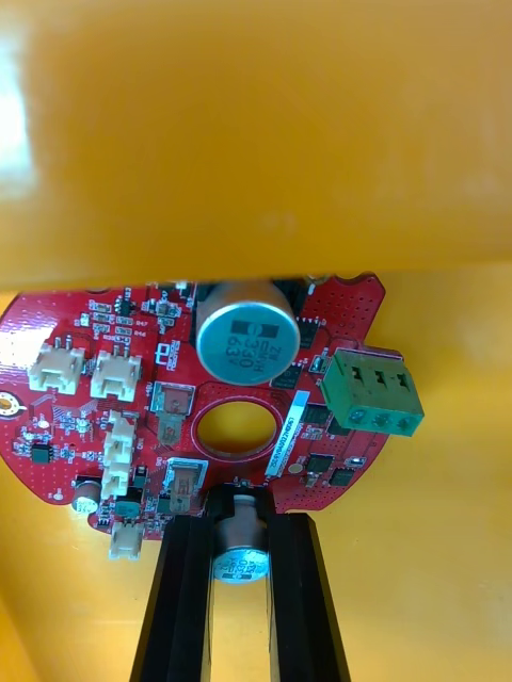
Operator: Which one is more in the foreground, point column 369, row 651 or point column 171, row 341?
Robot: point column 171, row 341
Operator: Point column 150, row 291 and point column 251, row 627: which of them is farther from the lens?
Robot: point column 251, row 627
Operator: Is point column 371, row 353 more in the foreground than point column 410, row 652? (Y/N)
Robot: Y.
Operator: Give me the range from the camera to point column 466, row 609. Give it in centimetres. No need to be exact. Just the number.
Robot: 14
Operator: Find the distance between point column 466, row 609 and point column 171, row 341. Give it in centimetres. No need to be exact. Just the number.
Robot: 14
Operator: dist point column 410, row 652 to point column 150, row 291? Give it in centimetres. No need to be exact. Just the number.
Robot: 16
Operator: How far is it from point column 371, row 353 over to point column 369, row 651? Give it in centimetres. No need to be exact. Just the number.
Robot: 12
